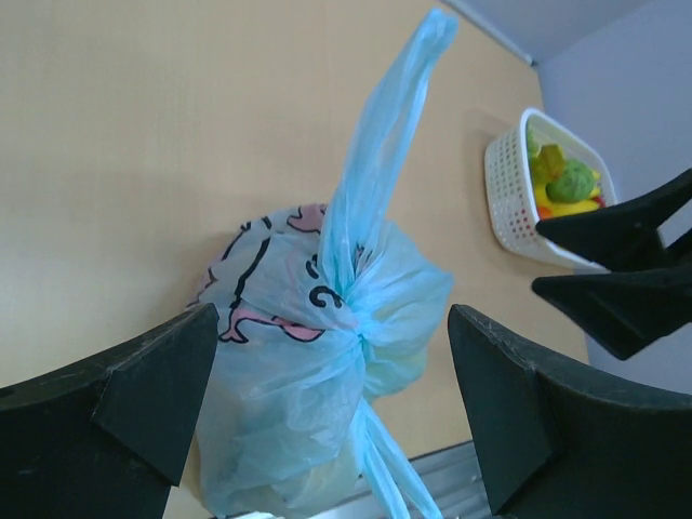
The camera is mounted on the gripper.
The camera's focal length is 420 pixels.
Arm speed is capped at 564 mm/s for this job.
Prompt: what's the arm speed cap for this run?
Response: The arm speed is capped at 564 mm/s.

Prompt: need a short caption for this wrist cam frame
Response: A gripper's jaws are positioned around a tied blue plastic bag, with a white basket in the background.

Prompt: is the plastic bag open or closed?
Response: Tied shut

Prompt: Tell me if pixel (84, 278) is farther away than pixel (589, 358).
Response: no

Prompt: Find which of pixel (341, 471) and pixel (487, 357) lies farther from the camera.
Response: Between pixel (341, 471) and pixel (487, 357), the object deeper in the scene is pixel (341, 471).

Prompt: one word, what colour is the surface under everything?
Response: Beige

Prompt: Is pixel (424, 284) or pixel (253, 441) the nearer one?
Response: The nearer to the camera, of pixel (424, 284) and pixel (253, 441), is pixel (253, 441).

Prompt: what depth is the knot at (348, 314) at
Answer in meters.
Response: By my estimate, the knot at (348, 314) is 0.272 m from the camera.

